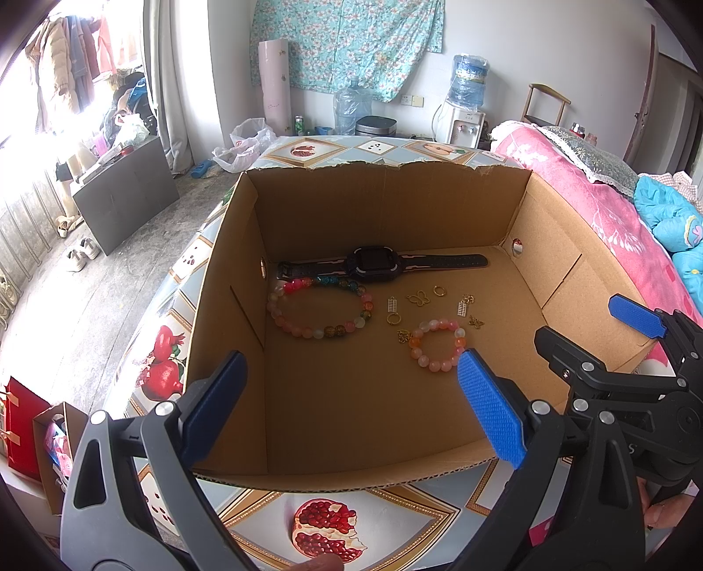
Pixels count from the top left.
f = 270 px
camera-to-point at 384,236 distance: 273 millimeters
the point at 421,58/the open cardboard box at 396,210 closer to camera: the open cardboard box at 396,210
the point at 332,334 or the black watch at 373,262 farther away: the black watch at 373,262
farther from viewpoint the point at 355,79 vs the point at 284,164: the point at 355,79
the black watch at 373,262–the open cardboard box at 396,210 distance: 55 millimeters
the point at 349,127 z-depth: 1634 millimeters
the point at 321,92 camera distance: 1591 millimeters
